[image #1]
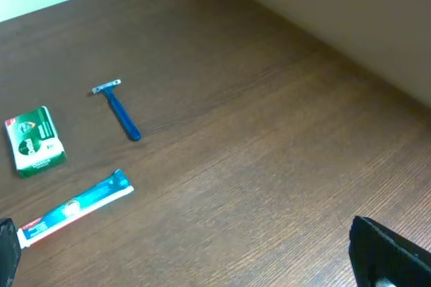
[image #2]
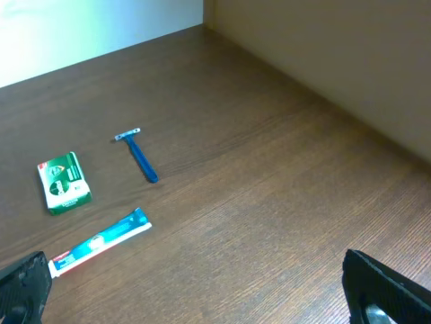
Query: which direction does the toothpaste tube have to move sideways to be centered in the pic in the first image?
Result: right
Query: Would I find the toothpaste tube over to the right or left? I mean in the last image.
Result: left
